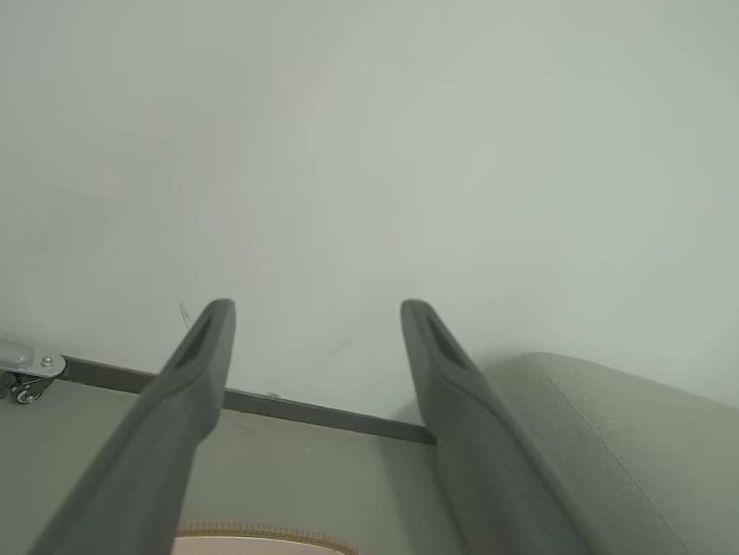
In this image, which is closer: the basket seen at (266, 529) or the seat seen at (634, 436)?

The basket.

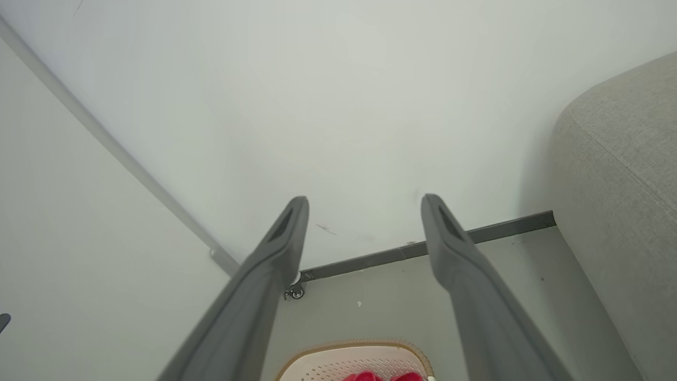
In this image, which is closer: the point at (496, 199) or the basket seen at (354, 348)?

The basket seen at (354, 348).

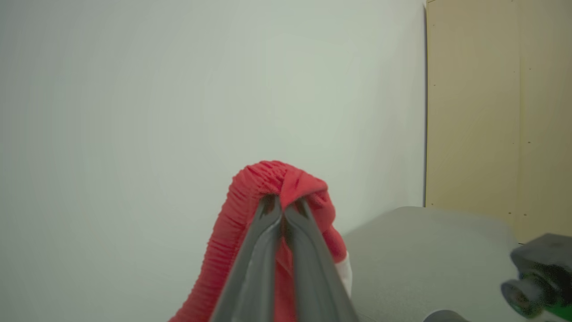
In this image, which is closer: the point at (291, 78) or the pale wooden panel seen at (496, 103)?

The point at (291, 78).

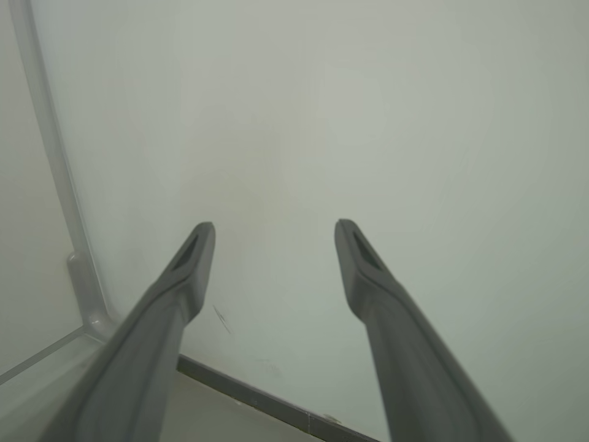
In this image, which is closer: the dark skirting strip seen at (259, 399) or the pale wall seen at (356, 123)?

The pale wall.

